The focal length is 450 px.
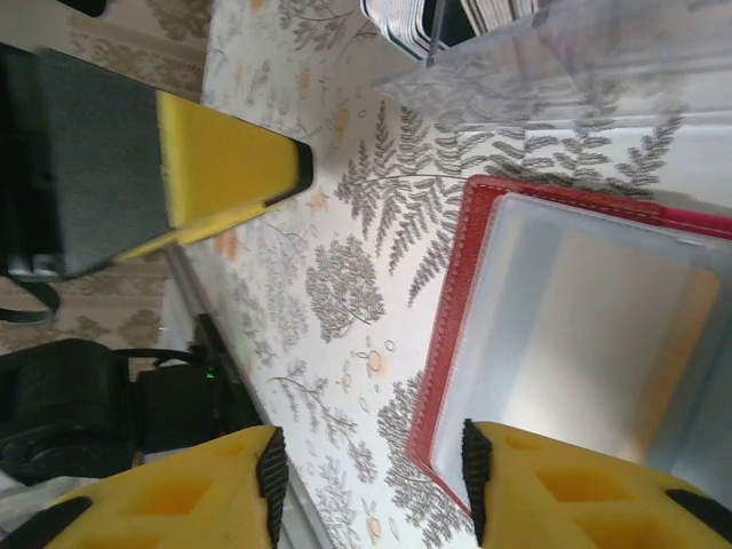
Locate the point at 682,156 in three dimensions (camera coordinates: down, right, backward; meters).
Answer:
(-0.027, 0.071, -0.100)

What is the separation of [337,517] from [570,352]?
0.535 ft

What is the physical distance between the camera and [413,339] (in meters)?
0.176

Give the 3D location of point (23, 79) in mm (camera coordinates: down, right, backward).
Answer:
(-53, -94, -120)

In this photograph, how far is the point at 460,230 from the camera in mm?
144

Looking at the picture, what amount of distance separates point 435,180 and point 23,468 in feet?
0.971

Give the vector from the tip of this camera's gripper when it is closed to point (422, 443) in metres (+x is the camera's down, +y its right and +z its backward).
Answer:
(0.025, 0.018, -0.065)

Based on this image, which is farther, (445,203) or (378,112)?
(378,112)

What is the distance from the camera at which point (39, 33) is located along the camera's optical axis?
455mm

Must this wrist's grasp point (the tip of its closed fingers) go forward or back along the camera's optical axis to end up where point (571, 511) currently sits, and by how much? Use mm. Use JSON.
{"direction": "back", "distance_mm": 34}

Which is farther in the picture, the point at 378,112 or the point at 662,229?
the point at 378,112

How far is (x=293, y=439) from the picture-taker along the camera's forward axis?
0.873ft

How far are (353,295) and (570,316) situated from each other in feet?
0.386

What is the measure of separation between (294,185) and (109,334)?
1.920ft

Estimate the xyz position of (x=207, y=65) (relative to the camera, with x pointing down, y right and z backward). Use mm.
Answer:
(-218, -170, -464)

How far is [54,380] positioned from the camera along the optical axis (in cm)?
28.0

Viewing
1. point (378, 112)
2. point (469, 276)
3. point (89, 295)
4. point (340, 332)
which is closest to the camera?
point (469, 276)

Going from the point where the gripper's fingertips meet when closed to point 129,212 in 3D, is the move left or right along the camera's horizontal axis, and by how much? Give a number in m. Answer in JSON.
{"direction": "left", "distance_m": 0.066}

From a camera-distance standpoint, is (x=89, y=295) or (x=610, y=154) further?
(x=89, y=295)

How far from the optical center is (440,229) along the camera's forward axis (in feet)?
0.541

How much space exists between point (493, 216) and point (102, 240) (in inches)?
4.37

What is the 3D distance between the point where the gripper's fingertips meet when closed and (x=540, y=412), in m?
0.050

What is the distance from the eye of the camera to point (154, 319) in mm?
636

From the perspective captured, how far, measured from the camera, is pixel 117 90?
0.372 feet

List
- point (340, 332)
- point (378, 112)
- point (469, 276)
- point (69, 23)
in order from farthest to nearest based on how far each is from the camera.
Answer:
point (69, 23), point (340, 332), point (378, 112), point (469, 276)

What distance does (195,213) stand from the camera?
4.78 inches

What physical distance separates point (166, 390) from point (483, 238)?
28.1cm
